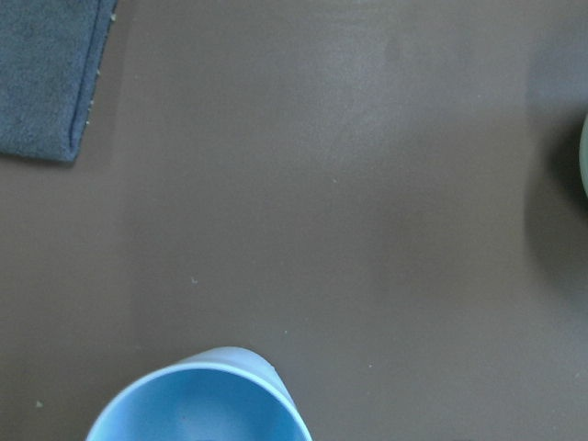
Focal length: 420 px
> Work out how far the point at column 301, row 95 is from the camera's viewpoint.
Depth: 23.7 centimetres.
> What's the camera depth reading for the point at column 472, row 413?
It's roughly 22.1 centimetres from the lens.
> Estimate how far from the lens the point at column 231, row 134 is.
I'd say 23.3 centimetres.
